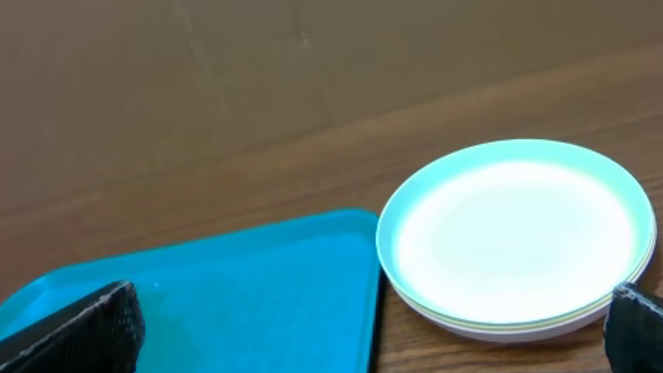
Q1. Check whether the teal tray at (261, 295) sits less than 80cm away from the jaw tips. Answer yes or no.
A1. Yes.

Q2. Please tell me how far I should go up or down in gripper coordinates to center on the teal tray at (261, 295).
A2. 21.4cm down.

